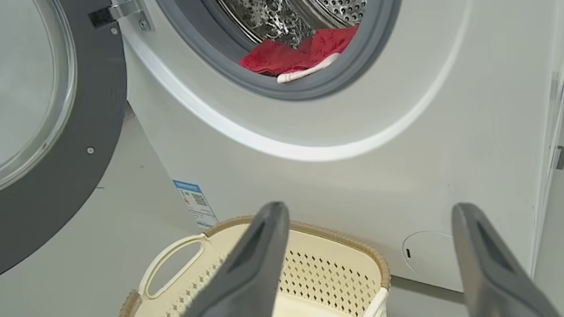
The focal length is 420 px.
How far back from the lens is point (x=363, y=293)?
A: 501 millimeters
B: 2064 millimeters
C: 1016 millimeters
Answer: A
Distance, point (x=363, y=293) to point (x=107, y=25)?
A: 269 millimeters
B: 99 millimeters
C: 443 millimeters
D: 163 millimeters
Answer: C
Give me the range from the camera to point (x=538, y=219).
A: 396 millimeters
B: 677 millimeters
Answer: A
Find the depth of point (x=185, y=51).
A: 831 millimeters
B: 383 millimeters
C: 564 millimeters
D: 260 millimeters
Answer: C
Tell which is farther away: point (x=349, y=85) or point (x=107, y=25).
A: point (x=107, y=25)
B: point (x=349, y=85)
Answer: A
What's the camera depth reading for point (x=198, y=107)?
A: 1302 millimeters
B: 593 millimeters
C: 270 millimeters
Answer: B
